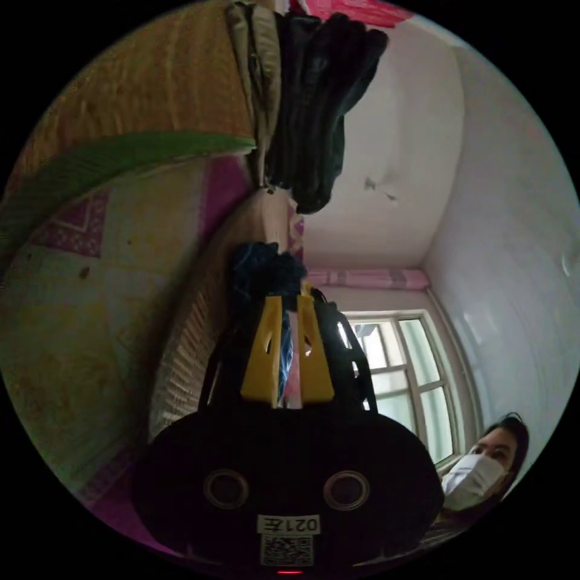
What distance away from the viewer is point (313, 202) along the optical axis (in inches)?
15.08

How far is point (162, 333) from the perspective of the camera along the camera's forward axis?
0.494ft

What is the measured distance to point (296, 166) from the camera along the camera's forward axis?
0.972ft

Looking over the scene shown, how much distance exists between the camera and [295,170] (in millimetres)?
305

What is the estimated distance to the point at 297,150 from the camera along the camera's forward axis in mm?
263

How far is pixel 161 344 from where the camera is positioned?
14.6 cm
